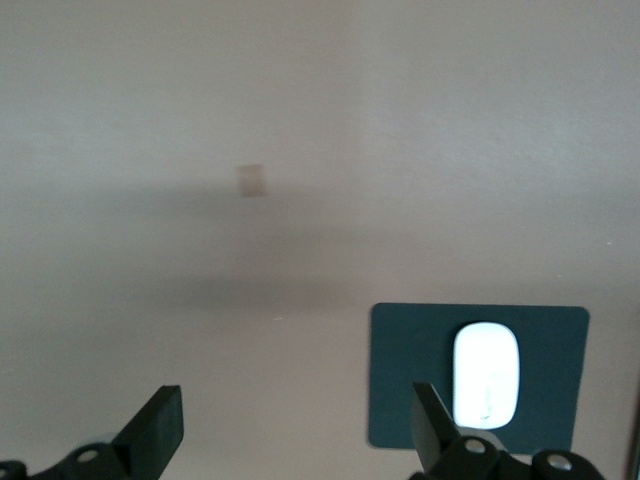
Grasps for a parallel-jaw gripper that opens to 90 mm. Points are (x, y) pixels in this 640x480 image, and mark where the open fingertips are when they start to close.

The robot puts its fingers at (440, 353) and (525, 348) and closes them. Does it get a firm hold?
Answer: Yes

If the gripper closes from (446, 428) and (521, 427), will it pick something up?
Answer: No

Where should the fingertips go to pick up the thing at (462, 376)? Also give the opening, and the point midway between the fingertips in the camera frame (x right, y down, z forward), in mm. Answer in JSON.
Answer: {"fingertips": [[439, 375], [524, 372]], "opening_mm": 81, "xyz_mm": [155, 126, 375]}

